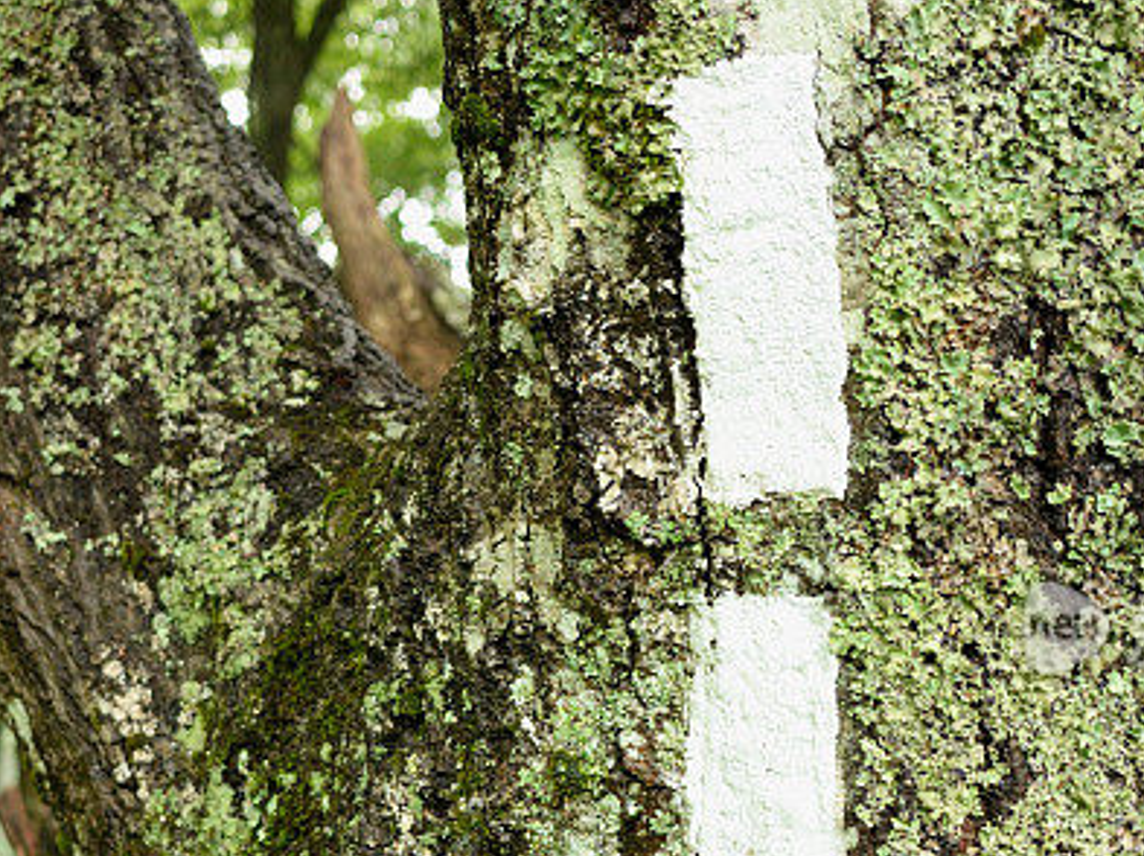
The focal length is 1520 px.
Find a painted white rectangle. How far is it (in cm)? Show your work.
Location: (761, 280)
Endpoints: (749, 53), (784, 490)
Apparent span = sqrt((784 - 749)^2 + (490 - 53)^2) = 438 px
Physical span ≈ 15.2 cm
Distance = focal length * physical span / apparent span = 1520 * 15.2 / 438 = 52.7 cm
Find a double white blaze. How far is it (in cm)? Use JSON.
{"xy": [743, 464], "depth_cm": 52.9}
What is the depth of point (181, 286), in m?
0.643
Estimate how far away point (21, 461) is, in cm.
63.3
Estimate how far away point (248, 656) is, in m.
0.613
